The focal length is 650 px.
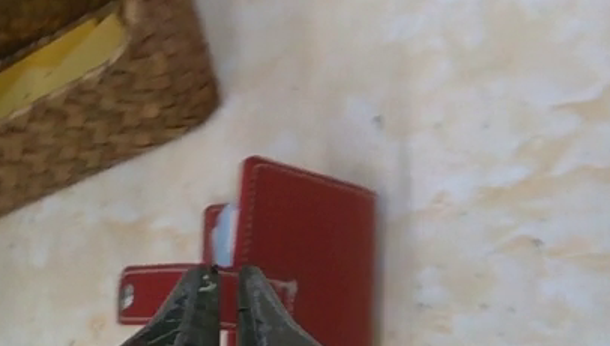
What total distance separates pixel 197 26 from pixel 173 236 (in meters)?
0.10

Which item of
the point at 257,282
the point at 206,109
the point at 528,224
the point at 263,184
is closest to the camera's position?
the point at 257,282

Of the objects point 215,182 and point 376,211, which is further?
point 215,182

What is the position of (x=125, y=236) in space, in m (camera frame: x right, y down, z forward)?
(-0.092, 0.032, 0.323)

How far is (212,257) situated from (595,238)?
158 millimetres

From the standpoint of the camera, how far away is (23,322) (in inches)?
12.98

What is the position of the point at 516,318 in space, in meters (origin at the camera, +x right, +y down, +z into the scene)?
(0.082, 0.057, 0.263)

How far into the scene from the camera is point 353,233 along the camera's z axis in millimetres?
265

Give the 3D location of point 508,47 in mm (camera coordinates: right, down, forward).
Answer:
(86, -53, 288)

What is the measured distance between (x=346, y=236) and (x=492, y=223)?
0.06 metres

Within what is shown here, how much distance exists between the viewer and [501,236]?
10.70 inches

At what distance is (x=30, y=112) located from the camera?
0.26 metres

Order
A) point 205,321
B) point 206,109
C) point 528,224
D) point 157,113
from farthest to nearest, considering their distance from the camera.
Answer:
point 206,109 > point 157,113 > point 528,224 > point 205,321

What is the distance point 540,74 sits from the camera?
0.28 meters

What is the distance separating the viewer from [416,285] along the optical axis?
277 mm

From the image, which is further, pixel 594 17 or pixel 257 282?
pixel 594 17

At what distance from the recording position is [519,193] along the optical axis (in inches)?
10.76

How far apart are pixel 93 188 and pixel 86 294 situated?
0.06 m

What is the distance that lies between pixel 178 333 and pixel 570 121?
0.724ft

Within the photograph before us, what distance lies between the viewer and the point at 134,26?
250 millimetres

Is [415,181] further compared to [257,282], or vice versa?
[415,181]

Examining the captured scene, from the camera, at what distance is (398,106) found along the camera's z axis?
297 mm

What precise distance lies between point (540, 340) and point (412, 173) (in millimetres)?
84
